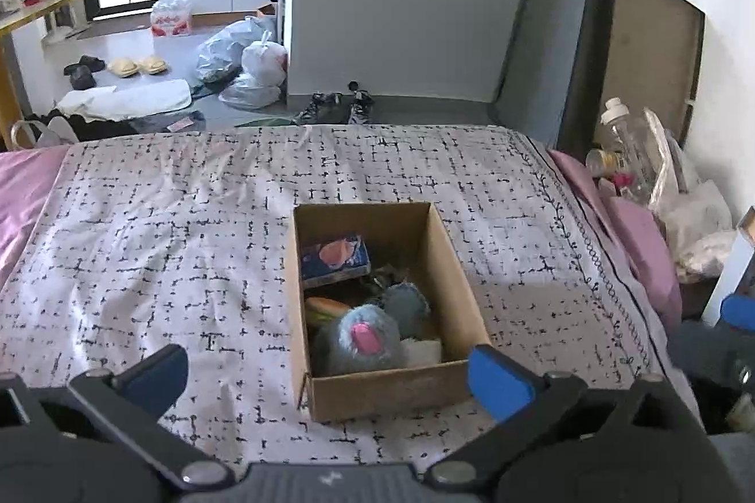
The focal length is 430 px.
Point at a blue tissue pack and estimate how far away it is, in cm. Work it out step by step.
Position in the image: (342, 258)
Edges: (300, 270), (367, 252)
Apparent size = √((367 − 300)² + (270 − 252)²) = 69 px
Real size ≈ 7.2 cm
Depth = focal length × real size ÷ apparent size = 430 × 7.2 ÷ 69 = 44.9 cm
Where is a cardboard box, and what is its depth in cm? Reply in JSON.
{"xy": [407, 235], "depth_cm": 48.0}
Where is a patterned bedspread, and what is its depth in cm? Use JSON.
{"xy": [158, 238], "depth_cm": 54.5}
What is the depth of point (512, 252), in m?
0.561
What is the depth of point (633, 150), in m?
0.717
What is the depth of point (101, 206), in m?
0.589
